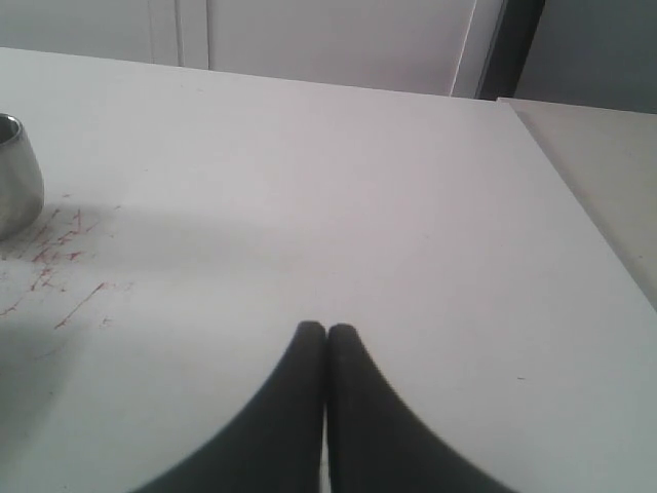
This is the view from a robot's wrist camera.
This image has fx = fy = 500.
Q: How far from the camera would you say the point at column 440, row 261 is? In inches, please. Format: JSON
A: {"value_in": 17.1}
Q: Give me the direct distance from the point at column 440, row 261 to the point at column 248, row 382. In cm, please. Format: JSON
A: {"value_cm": 20.1}
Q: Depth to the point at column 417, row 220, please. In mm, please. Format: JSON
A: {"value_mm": 480}
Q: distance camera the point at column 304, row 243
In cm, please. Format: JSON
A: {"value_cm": 43.0}
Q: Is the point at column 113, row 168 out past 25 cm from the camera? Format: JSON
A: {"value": true}
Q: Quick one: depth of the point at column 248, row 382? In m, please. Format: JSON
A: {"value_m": 0.310}
